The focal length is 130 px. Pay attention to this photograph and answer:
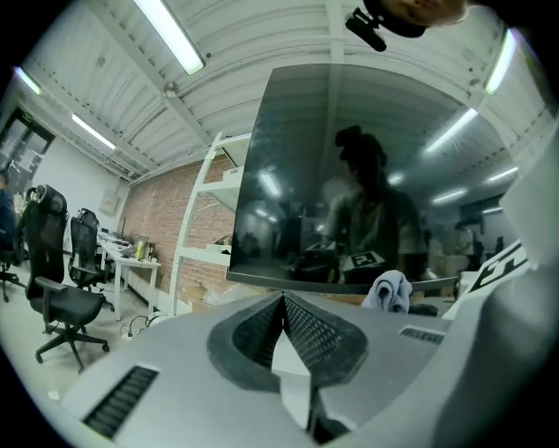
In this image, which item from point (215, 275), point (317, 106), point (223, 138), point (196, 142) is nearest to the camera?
point (317, 106)

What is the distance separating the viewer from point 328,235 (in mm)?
174

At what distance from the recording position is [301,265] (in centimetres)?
17.2

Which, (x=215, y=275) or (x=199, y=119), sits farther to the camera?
(x=199, y=119)

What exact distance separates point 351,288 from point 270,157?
0.784ft

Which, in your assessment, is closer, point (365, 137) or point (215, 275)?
point (365, 137)

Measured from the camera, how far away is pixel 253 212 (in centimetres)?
20.2

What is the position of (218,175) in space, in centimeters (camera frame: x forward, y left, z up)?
(171.7, 85.4, 67.4)

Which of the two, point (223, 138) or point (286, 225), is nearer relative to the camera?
point (286, 225)

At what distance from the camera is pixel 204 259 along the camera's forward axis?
2.001ft

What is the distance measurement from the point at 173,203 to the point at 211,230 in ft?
3.584

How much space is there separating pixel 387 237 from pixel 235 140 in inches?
41.06

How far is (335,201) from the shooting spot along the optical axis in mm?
182

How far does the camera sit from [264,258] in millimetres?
183

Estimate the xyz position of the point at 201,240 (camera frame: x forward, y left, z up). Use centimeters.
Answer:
(145.9, 93.1, -19.3)

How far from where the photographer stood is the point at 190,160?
197.1 centimetres

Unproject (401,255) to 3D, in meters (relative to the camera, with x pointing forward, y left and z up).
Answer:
(0.145, -0.170, -0.043)

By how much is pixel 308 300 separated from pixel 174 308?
0.906 m

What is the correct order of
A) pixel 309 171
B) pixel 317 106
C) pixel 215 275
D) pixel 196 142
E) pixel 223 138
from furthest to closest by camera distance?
pixel 196 142
pixel 215 275
pixel 223 138
pixel 317 106
pixel 309 171

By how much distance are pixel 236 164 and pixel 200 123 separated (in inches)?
55.86

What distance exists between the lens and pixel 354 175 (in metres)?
0.184

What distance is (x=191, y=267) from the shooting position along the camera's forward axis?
1.373m

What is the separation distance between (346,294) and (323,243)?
76 millimetres
